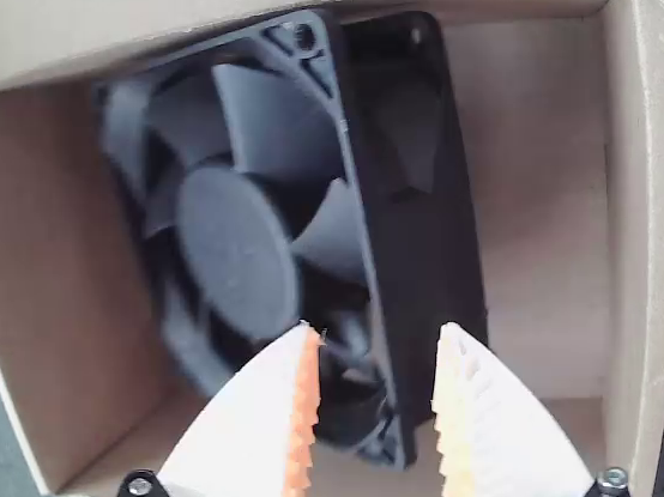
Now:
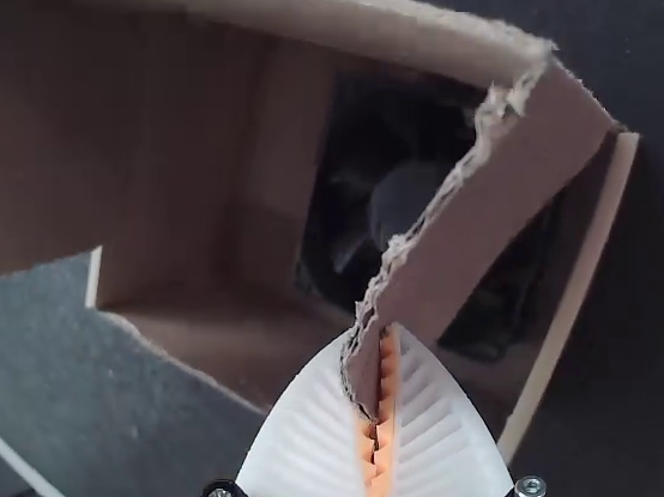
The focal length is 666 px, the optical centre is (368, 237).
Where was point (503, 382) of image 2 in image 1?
[563, 377]
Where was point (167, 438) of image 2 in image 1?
out of view
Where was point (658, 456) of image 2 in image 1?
out of view
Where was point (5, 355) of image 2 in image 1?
out of view
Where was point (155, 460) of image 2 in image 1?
out of view
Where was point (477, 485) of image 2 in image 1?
on the gripper
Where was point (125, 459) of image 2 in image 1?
out of view
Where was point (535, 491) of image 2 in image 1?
on the gripper
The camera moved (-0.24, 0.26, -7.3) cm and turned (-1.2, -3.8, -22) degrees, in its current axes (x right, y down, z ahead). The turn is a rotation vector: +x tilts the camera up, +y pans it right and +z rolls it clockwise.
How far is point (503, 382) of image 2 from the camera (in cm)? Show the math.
In image 1: (563, 377)
Lens distortion: too large to triangulate
Estimated depth: about 27.7 cm
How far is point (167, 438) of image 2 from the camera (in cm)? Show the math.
In image 1: out of view, so can't triangulate
Estimated depth: about 37.6 cm
